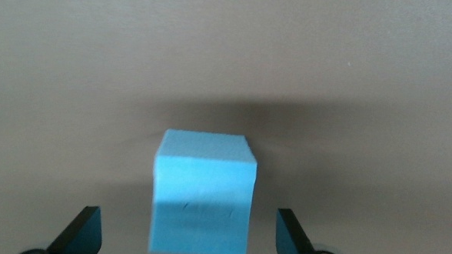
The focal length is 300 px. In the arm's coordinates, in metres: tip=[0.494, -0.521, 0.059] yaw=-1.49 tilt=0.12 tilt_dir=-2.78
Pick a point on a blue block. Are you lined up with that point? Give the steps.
Blue block: pixel (202, 195)
Going straight down, the gripper lands at: (189, 213)
Gap right in the image ≈ 0.007 m
Gap up in the image ≈ 0.014 m
Image right, in the arm's axes = (cos(yaw), sin(yaw)) = (cos(-1.49), sin(-1.49)) = (0.081, -0.997)
Image up, in the arm's axes = (-sin(yaw), cos(yaw)) = (0.997, 0.081)
Move = gap right * image right + gap up * image up = 0.007 * (0.081, -0.997) + 0.014 * (0.997, 0.081) = (0.015, -0.006) m
New position = tip + move = (0.494, -0.521) + (0.015, -0.006) = (0.509, -0.527) m
Length of the move = sqrt(0.015^2 + (-0.006)^2) = 0.016 m
Lined up (within 0.02 m)? 0.016 < 0.02, so yes
